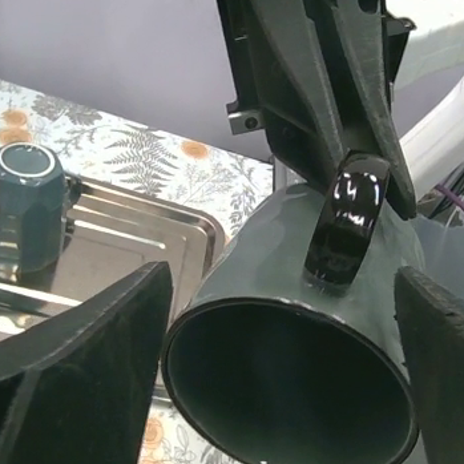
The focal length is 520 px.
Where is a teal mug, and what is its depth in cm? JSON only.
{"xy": [20, 213], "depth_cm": 46.4}
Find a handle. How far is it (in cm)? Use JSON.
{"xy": [347, 220], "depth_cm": 14.4}
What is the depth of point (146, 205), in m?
0.639
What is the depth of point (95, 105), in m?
0.780
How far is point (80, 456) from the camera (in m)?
0.085
